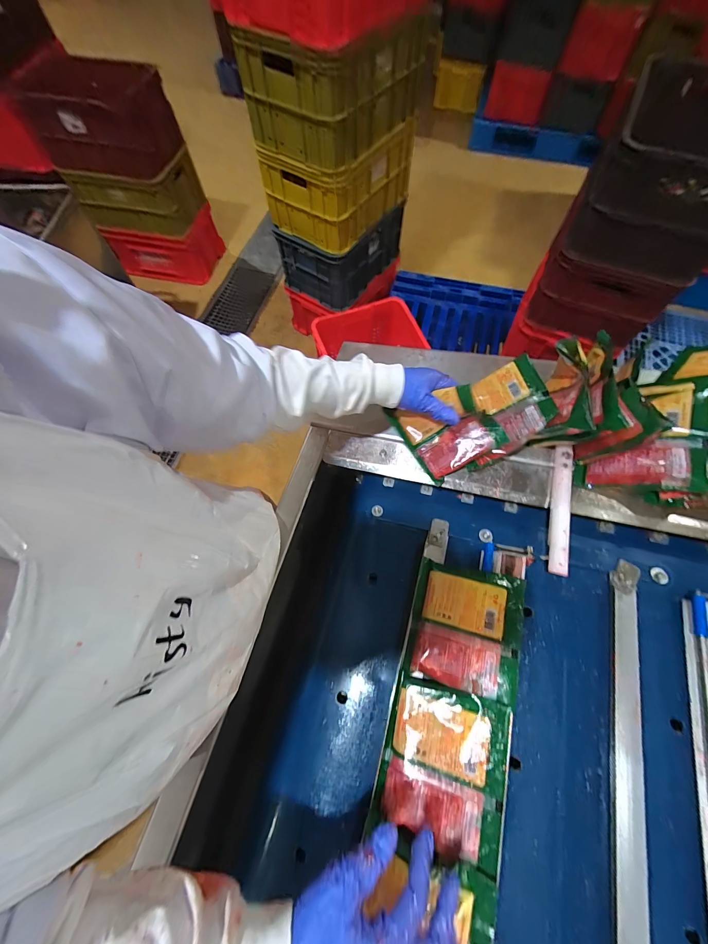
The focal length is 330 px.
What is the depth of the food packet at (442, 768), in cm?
36.8
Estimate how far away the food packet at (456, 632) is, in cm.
42.3
